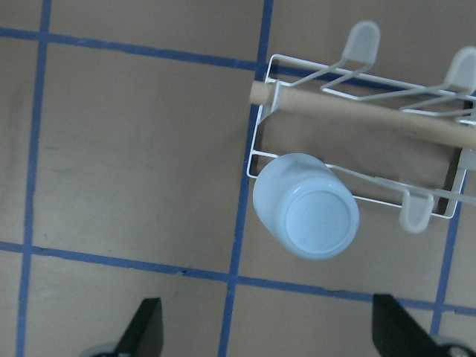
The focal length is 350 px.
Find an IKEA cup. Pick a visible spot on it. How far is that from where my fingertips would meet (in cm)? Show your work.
Where the fingertips would meet: at (264, 303), depth ≈ 16.0 cm
IKEA cup: at (303, 204), depth ≈ 22.4 cm
Forward = object depth − fingertip depth = 22.4 − 16.0 = 6.4 cm
Right of the fingertips ≈ 2.9 cm
Down from the fingertips ≈ -4.1 cm
Total distance = √(forward² + right² + down²) = √(6.4² + 2.9² + (-4.1)²) = 8.1 cm
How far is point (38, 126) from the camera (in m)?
0.382
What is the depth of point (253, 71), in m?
0.373
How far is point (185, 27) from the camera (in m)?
0.370
